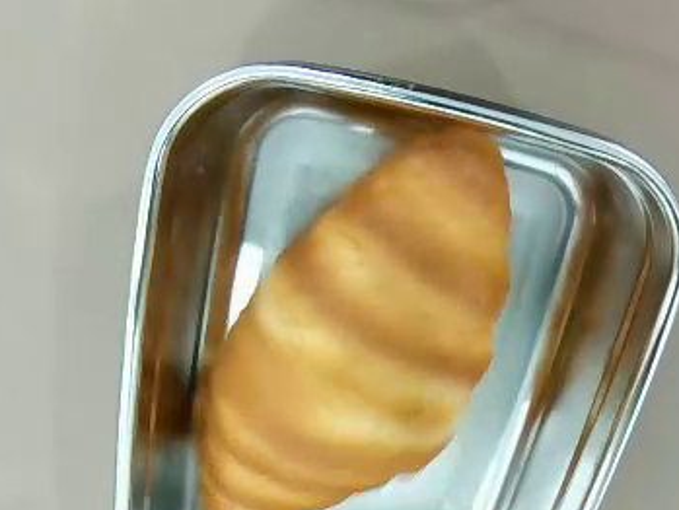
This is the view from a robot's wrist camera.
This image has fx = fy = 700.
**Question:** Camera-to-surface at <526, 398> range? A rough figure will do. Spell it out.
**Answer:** nine inches

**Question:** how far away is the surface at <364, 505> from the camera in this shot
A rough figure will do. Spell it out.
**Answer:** nine inches

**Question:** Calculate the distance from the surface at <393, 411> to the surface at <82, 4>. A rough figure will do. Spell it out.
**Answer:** six inches

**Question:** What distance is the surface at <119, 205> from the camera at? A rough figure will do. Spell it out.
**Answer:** eight inches

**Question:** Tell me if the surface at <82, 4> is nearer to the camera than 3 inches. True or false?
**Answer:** false

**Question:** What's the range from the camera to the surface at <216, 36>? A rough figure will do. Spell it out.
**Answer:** eight inches

